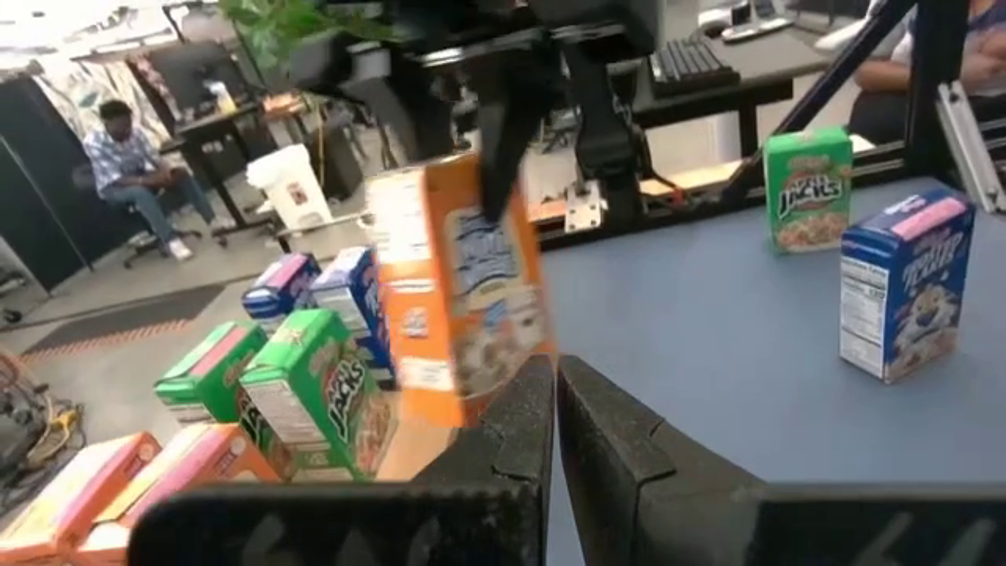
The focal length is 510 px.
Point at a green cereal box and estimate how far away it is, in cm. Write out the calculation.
Location: (808, 156)
Endpoints: (807, 132), (813, 251)
Apparent size = √((813 − 807)² + (251 − 132)²) = 119 px
True size ≈ 12.6 cm
Distance = focal length × true size / apparent size = 510 × 12.6 / 119 = 54.0 cm
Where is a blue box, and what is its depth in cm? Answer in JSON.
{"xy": [906, 249], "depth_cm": 32.7}
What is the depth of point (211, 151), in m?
3.819
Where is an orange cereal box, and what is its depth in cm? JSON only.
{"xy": [459, 260], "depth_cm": 23.3}
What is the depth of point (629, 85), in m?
1.032
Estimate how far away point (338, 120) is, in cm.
433.4
